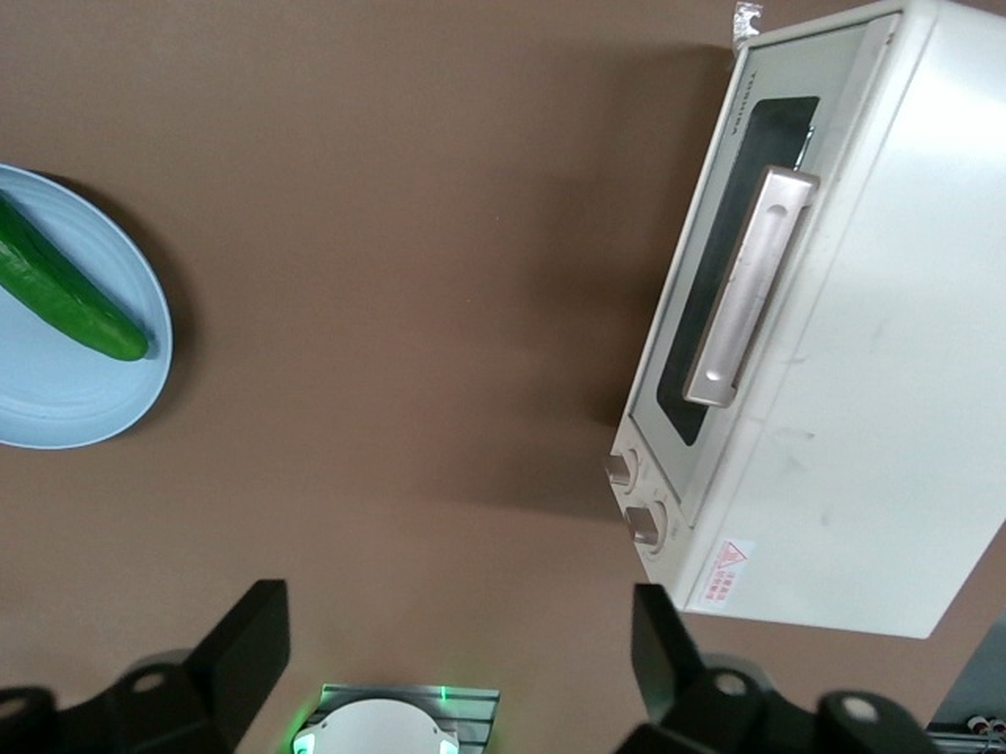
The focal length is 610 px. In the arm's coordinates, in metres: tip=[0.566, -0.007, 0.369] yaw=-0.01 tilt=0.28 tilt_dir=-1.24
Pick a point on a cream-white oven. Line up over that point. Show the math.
Cream-white oven: at (859, 391)
Going straight down, the gripper lands at: (454, 271)
Gap right in the picture ≈ 0.219 m
Gap up in the picture ≈ -0.032 m
Picture right, in the arm's axes = (cos(yaw), sin(yaw)) = (cos(-0.01), sin(-0.01)) = (1.000, -0.010)
Picture up, in the arm's axes = (-sin(yaw), cos(yaw)) = (0.010, 1.000)
Move = gap right × picture right + gap up × picture up = 0.219 × (1.000, -0.010) + (-0.032) × (0.010, 1.000) = (0.219, -0.034) m
Goal = tip + move = (0.566, -0.007) + (0.219, -0.034) = (0.785, -0.041) m
Distance to move = √(0.219² + (-0.034)²) = 0.222 m
Lined up before moving (within 0.02 m)? 0.222 ≥ 0.02, so no
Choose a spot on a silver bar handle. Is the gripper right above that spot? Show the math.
Silver bar handle: at (752, 292)
Going straight down, the gripper lands at: (454, 271)
Gap right in the picture ≈ 0.158 m
Gap up in the picture ≈ 0.023 m (measured in the arm's xy plane; from this camera angle, the point appears below the landing spot)
Picture right, in the arm's axes = (cos(yaw), sin(yaw)) = (cos(-0.01), sin(-0.01)) = (1.000, -0.010)
Picture up, in the arm's axes = (-sin(yaw), cos(yaw)) = (0.010, 1.000)
Move = gap right × picture right + gap up × picture up = 0.158 × (1.000, -0.010) + 0.023 × (0.010, 1.000) = (0.158, 0.021) m
Goal = tip + move = (0.566, -0.007) + (0.158, 0.021) = (0.724, 0.014) m
Distance to move = √(0.158² + 0.021²) = 0.159 m
Lined up (within 0.02 m)? 0.159 ≥ 0.02, so no
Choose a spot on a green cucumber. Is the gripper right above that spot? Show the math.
Green cucumber: at (71, 292)
Going straight down, the gripper lands at: (454, 271)
Gap right in the picture ≈ -0.280 m
Gap up in the picture ≈ 0.005 m (measured in the arm's xy plane; from this camera angle, the point appears below the landing spot)
Picture right, in the arm's axes = (cos(yaw), sin(yaw)) = (cos(-0.01), sin(-0.01)) = (1.000, -0.010)
Picture up, in the arm's axes = (-sin(yaw), cos(yaw)) = (0.010, 1.000)
Move = gap right × picture right + gap up × picture up = -0.280 × (1.000, -0.010) + 0.005 × (0.010, 1.000) = (-0.280, 0.008) m
Goal = tip + move = (0.566, -0.007) + (-0.280, 0.008) = (0.286, 0.001) m
Distance to move = √((-0.280)² + 0.008²) = 0.280 m
Lined up (within 0.02 m)? 0.280 ≥ 0.02, so no
